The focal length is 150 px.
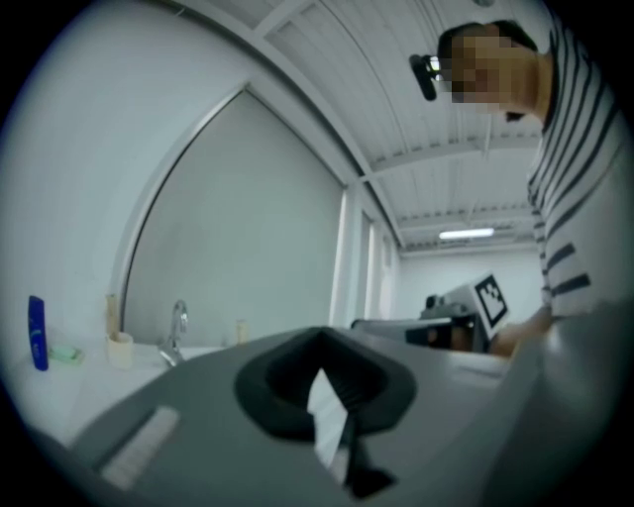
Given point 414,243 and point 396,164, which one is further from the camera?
point 414,243

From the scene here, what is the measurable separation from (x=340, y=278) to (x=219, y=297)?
110.2 centimetres

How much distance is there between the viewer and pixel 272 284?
927 millimetres

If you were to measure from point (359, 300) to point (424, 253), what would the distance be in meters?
2.703

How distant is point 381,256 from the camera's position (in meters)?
2.280

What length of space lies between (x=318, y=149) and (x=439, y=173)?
5.596 feet

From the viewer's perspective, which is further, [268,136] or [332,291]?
[332,291]

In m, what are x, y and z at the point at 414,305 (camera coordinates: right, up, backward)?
(2.458, -1.314, -3.286)

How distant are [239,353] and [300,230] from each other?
1.140 meters

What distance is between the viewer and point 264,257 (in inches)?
35.19

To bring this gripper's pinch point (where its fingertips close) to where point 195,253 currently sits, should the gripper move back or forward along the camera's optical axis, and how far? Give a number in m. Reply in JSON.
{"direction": "forward", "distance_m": 0.475}

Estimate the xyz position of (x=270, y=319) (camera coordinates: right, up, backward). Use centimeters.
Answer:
(-29.6, -42.0, -88.5)

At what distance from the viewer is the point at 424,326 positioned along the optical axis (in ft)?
0.387

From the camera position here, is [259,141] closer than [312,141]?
Yes

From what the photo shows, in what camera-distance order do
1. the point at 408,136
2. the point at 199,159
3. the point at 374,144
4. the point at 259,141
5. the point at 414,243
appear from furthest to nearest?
the point at 414,243 → the point at 374,144 → the point at 408,136 → the point at 259,141 → the point at 199,159

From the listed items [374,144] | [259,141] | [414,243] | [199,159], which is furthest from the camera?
[414,243]

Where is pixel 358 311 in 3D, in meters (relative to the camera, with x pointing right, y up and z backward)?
(0.542, -0.772, -1.882)

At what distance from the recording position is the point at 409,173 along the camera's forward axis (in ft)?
5.769

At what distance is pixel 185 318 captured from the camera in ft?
1.017

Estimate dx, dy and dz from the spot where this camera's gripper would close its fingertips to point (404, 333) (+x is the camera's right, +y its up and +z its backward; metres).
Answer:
(0.075, -0.022, -0.011)

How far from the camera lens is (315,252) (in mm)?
1295

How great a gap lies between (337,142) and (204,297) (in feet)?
6.078

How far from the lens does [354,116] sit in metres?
1.207

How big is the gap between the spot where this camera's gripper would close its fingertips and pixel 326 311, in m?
1.347

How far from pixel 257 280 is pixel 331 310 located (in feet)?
2.824

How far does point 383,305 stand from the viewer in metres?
2.579

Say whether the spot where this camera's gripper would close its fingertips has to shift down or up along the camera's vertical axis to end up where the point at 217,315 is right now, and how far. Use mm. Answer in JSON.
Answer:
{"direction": "down", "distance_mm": 256}
